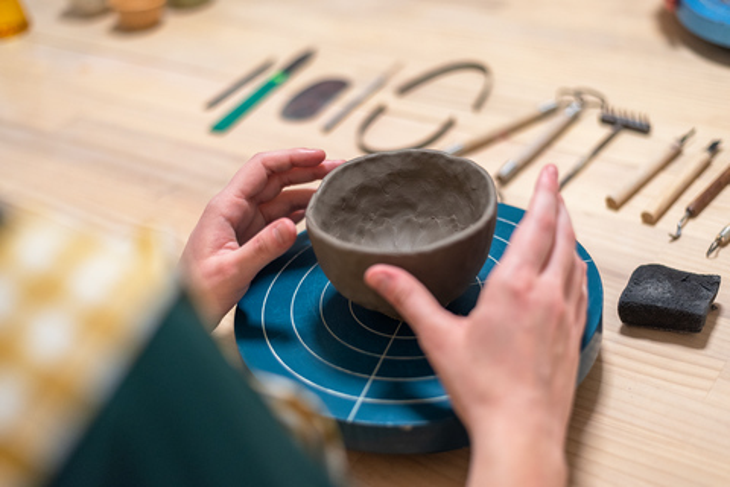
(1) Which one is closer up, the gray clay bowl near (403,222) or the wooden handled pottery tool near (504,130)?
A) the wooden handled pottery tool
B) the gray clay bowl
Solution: B
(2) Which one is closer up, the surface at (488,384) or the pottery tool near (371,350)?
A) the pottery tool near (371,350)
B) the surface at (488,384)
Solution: B
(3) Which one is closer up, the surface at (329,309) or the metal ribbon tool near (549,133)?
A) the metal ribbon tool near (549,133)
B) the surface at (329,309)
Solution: B
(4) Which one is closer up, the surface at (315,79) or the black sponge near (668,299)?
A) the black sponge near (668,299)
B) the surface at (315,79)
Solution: A
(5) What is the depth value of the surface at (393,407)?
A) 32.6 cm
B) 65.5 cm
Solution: B
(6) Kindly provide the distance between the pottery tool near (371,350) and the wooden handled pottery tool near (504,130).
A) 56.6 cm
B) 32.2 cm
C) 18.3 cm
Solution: B
